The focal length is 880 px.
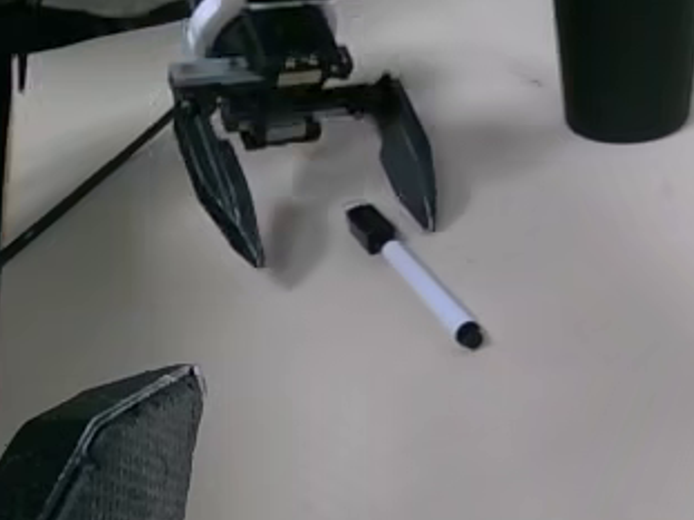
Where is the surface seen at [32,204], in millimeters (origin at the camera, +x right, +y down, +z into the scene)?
(-159, -28, 468)

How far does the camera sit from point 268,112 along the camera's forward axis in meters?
0.383

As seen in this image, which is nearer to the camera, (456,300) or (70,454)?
(70,454)

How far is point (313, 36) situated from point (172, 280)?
116mm

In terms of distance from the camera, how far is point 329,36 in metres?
0.373

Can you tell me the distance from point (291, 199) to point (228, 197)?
65 millimetres

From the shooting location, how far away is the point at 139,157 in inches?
19.48

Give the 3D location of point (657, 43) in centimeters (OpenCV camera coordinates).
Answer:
(13.8, -9.6, 38.9)

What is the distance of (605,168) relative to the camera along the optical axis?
1.294ft

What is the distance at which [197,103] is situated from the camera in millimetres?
373

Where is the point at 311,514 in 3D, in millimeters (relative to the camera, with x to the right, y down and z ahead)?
(-10, 73, 249)

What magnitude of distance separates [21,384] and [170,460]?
267 millimetres

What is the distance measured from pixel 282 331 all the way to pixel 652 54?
208 mm

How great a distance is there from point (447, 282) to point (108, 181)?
0.215m

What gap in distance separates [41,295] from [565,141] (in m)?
0.249

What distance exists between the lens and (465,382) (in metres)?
0.286

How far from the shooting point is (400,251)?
1.151 ft

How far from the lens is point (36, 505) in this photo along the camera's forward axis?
67 millimetres

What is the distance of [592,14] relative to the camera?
38.6 centimetres
